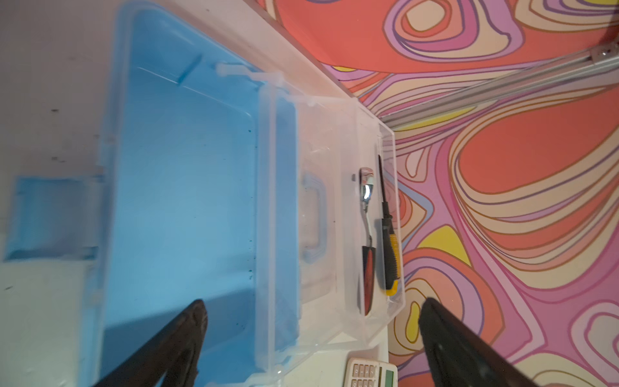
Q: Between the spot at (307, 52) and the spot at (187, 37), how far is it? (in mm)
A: 299
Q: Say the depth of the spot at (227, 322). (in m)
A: 0.234
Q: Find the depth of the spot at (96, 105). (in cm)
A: 17.0
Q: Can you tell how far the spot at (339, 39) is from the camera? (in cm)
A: 40.4
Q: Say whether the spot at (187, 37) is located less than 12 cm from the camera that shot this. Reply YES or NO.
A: NO
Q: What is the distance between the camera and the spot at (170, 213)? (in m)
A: 0.203
